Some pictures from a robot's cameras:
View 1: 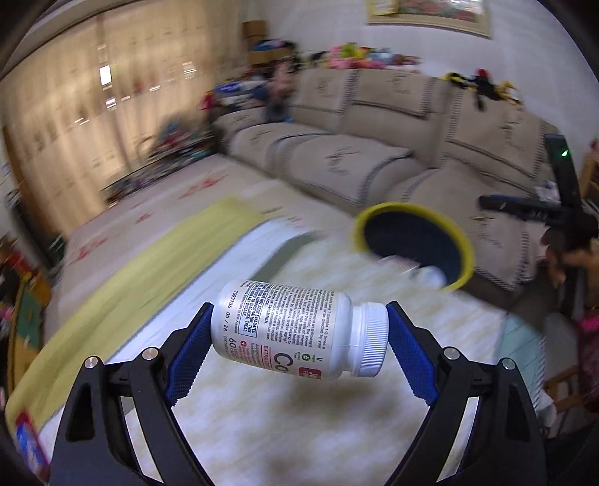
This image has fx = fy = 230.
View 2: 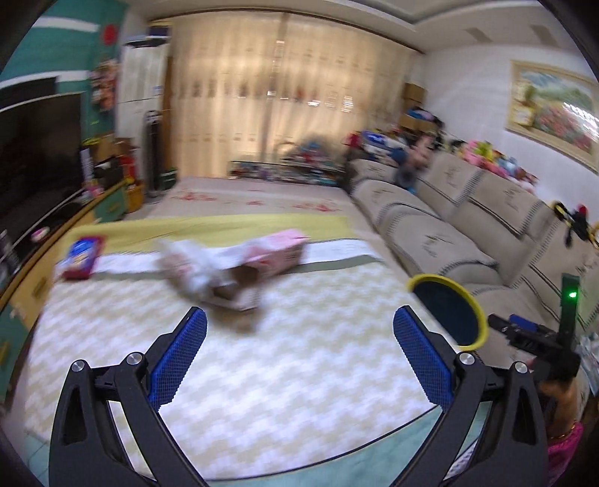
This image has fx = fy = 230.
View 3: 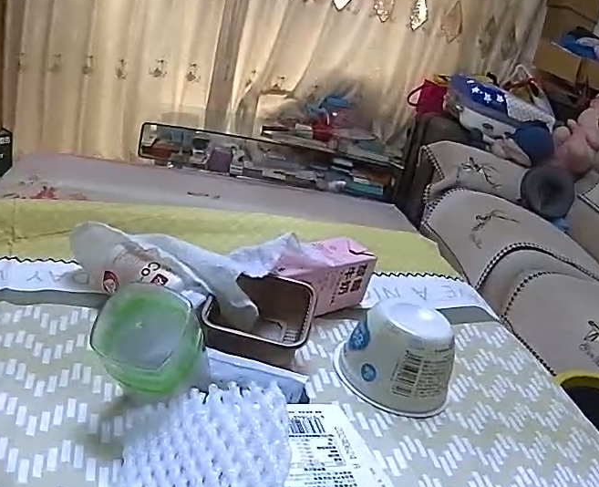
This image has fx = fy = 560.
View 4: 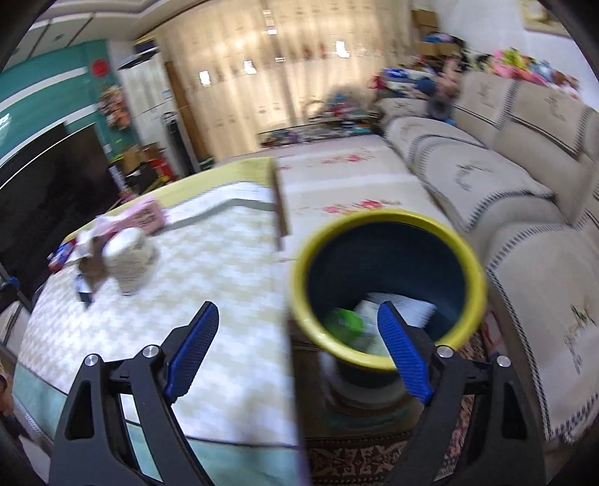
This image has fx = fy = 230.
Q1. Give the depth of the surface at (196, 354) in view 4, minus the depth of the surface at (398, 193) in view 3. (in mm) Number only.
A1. -2800

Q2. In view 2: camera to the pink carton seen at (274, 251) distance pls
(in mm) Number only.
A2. 337

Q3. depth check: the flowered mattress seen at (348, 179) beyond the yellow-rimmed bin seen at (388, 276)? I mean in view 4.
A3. yes

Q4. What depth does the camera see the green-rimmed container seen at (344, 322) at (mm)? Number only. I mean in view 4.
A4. 322

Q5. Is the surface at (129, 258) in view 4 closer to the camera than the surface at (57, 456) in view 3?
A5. yes

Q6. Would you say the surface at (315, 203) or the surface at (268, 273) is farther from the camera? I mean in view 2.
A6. surface at (315, 203)

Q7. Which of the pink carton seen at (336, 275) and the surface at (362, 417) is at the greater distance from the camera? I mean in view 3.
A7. pink carton seen at (336, 275)

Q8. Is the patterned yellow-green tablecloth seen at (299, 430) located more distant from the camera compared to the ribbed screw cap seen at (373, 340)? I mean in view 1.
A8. yes

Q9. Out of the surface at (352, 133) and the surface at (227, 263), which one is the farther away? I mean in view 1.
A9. surface at (352, 133)

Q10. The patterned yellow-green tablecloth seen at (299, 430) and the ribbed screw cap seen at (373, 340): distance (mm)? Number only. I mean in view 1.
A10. 129

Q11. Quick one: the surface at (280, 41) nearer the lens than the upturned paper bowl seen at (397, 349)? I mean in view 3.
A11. no

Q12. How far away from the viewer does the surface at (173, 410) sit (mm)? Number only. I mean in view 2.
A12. 165

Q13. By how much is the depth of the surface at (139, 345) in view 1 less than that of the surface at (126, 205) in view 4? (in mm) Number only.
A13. 237

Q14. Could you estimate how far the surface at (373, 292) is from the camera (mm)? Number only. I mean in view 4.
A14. 411

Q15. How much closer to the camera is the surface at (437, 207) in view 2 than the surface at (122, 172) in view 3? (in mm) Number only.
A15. 712

